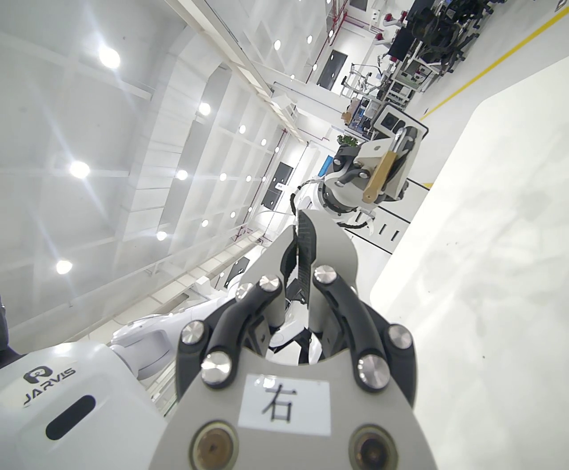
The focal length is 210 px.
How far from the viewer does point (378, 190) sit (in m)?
0.17

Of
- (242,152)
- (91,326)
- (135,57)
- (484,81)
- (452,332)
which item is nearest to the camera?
(452,332)

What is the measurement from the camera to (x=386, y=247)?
2.18 meters

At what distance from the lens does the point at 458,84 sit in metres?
2.86

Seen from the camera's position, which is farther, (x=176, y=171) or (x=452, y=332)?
(x=176, y=171)

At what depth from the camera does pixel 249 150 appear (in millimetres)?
5795

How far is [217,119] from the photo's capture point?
4.11m

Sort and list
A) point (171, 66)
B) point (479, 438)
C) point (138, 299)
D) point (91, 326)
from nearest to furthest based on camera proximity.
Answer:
point (479, 438) < point (171, 66) < point (91, 326) < point (138, 299)

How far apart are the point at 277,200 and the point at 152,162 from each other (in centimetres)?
370.2

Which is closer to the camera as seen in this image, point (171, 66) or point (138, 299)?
point (171, 66)

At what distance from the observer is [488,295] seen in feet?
0.86

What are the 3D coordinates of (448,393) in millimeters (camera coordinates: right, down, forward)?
(201, 211, 246)

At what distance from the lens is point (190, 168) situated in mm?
4083

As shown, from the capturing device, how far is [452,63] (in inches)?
130.31

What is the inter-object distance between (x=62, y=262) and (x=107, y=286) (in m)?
0.96

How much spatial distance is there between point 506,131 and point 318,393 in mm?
546

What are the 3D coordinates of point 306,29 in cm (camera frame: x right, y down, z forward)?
(45.7, -459.0, 481.8)

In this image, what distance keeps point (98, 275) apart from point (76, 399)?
4.33 m

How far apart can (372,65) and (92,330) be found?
341.79 inches

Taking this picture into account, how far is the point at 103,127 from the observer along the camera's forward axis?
100.06 inches

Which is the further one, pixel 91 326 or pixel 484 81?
pixel 91 326

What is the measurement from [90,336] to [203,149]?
3.95 m

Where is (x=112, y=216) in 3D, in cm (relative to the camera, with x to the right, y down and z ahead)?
(-277.4, -12.2, 323.5)
